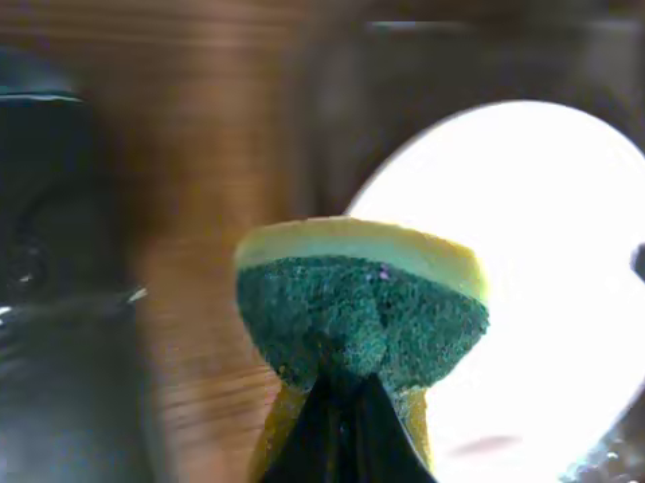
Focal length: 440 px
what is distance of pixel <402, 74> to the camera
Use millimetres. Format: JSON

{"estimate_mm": 186}

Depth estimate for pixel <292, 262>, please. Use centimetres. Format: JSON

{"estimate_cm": 8.4}

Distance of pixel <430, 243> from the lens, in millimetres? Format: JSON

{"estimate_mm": 94}

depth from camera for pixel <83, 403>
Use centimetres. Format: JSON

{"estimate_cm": 18.4}

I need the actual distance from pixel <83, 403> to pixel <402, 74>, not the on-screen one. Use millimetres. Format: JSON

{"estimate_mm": 192}

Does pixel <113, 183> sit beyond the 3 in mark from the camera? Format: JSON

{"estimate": true}

